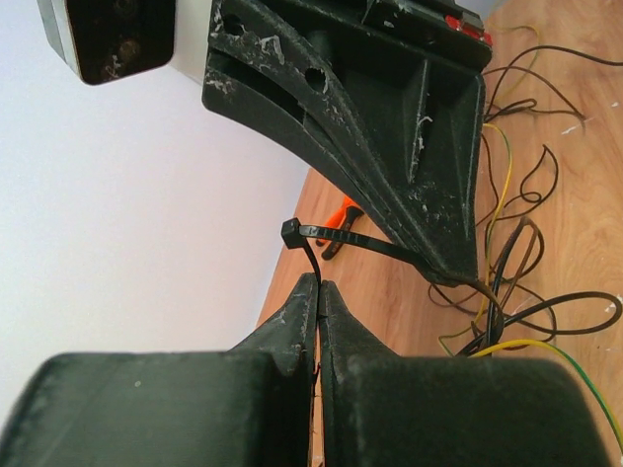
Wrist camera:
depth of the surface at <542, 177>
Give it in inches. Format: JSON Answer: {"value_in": 12.1}
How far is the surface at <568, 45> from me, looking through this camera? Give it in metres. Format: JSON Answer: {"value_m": 0.358}
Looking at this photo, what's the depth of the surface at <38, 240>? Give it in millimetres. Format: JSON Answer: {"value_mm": 559}
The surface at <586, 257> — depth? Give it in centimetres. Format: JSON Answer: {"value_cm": 24.5}
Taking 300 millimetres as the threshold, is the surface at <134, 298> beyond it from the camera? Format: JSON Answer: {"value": true}
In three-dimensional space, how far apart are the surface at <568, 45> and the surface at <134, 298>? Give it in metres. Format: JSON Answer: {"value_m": 0.636}
